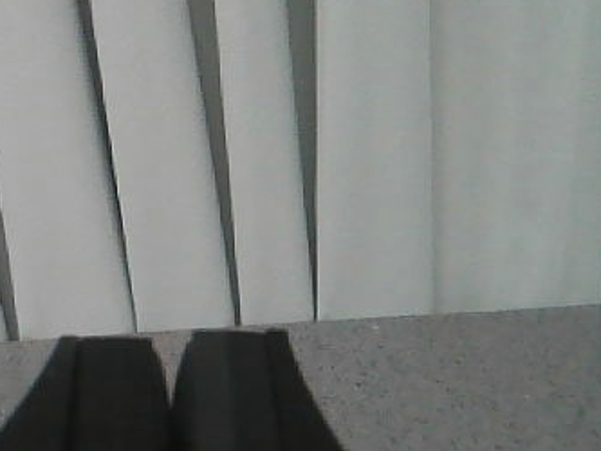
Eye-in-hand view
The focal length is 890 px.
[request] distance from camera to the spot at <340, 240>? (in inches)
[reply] 27.6 inches
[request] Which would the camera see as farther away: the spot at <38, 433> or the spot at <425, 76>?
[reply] the spot at <425, 76>
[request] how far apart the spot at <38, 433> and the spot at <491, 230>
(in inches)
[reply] 26.2 inches
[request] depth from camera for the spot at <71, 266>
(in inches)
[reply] 26.9 inches
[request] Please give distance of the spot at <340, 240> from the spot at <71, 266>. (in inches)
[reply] 8.2 inches
